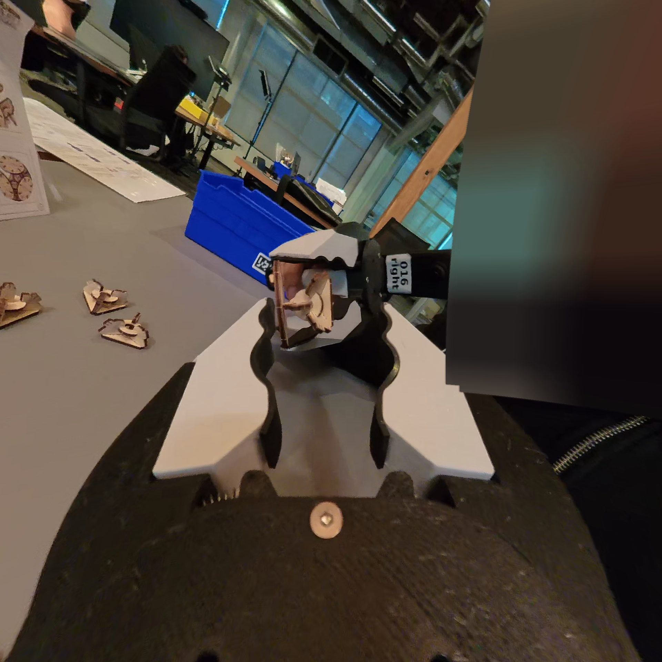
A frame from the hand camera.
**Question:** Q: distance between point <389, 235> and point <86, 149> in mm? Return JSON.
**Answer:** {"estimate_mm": 2169}

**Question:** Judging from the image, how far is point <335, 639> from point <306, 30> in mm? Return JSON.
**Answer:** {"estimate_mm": 6597}

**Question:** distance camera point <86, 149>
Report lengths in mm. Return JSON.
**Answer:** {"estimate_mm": 479}

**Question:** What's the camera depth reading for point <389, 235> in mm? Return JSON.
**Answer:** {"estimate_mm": 2378}

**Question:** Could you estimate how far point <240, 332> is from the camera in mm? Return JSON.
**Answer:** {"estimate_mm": 107}

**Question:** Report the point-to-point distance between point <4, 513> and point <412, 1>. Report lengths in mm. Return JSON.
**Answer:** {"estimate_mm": 4988}

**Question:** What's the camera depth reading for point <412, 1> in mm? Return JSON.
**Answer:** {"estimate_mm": 3148}

